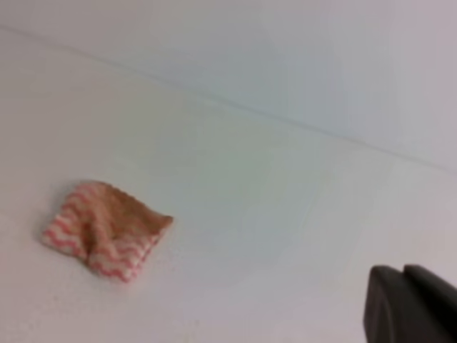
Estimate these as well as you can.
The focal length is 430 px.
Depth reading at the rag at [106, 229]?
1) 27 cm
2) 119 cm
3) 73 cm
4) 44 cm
4
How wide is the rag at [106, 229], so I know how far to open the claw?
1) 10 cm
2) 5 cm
1
